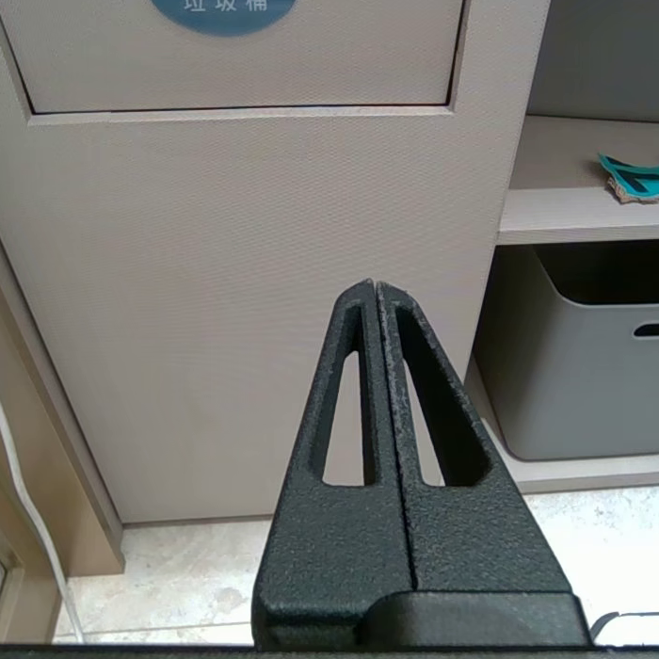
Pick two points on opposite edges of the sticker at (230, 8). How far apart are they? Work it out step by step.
True span ≈ 8.4 cm
Edge pixels: (158, 8), (290, 8)
Span in the image = 290 - 158 = 132 px
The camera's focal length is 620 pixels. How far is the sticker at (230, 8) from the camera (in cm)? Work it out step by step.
Distance from the camera = focal length * true span / span in the image = 620 * 8.4 / 132 = 39.5 cm
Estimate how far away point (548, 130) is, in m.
0.677
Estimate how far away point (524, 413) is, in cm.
78.2
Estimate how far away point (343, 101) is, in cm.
44.2
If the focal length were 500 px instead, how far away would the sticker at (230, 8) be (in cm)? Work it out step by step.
Distance from the camera = focal length * true span / span in the image = 500 * 8.4 / 132 = 31.8 cm
